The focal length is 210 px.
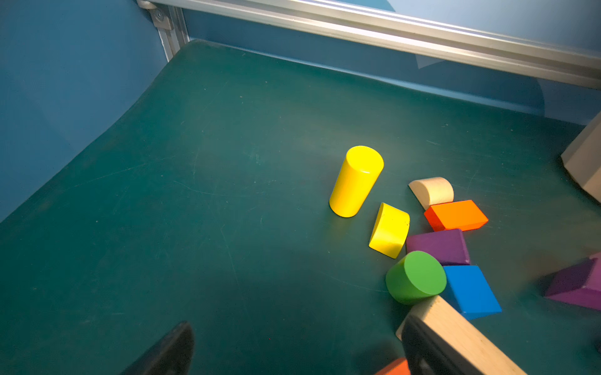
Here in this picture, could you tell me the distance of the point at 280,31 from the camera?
13.29 inches

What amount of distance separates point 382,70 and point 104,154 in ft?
1.32

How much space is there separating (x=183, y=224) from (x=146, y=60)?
0.30 meters

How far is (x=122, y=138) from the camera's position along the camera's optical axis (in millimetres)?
228

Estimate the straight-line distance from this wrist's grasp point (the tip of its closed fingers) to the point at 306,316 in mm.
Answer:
61

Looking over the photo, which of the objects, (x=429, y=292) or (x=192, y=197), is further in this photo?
(x=192, y=197)

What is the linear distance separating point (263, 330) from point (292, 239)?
0.07 metres

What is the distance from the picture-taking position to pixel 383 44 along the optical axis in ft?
0.94

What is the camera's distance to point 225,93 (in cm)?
29.2

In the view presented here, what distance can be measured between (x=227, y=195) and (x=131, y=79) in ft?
0.85

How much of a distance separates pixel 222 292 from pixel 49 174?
9.20 inches

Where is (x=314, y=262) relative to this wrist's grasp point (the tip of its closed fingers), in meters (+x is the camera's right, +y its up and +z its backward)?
(0.015, 0.005, -0.078)

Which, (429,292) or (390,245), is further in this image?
(390,245)

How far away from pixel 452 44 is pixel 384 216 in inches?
10.41

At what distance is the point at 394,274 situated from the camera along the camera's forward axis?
0.16 meters

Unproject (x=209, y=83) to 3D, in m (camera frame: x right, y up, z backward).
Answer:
(-0.125, 0.163, -0.303)

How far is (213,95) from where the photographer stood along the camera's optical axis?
287 mm

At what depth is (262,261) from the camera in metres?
0.17

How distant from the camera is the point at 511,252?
199mm

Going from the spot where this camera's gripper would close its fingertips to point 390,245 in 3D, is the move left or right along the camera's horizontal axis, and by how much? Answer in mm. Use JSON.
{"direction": "right", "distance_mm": 80}

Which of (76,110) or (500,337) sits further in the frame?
(76,110)

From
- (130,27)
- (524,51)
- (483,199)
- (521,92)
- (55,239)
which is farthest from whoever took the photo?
(521,92)

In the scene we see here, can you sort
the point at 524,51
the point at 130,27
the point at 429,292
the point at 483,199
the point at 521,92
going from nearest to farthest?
the point at 429,292
the point at 483,199
the point at 524,51
the point at 130,27
the point at 521,92

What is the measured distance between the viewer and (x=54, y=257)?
156 mm

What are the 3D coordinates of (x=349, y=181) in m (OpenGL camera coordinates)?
(0.042, 0.016, -0.168)

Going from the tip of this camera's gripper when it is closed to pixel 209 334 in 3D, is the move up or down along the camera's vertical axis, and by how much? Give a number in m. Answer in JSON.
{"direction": "down", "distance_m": 0.030}

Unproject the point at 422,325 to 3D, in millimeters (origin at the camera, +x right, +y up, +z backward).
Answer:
(50, -45, -84)
